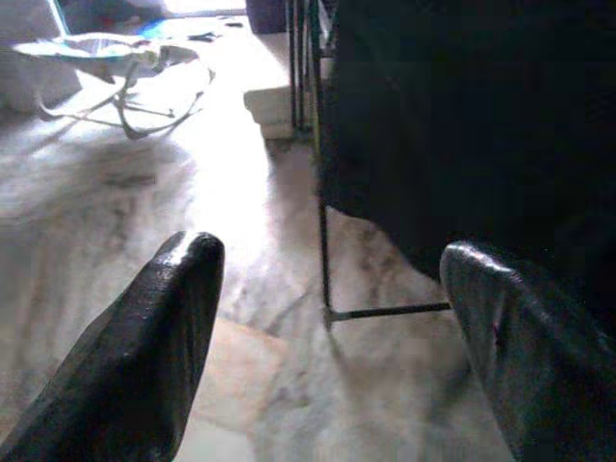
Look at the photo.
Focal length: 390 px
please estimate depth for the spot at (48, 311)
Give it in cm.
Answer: 83.8 cm
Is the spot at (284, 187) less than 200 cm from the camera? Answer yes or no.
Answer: yes
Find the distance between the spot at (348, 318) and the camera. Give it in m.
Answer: 0.789 m
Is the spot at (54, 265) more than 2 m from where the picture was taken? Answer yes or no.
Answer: no
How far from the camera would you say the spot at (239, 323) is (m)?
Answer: 0.806 m
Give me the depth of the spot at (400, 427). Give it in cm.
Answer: 65.7 cm
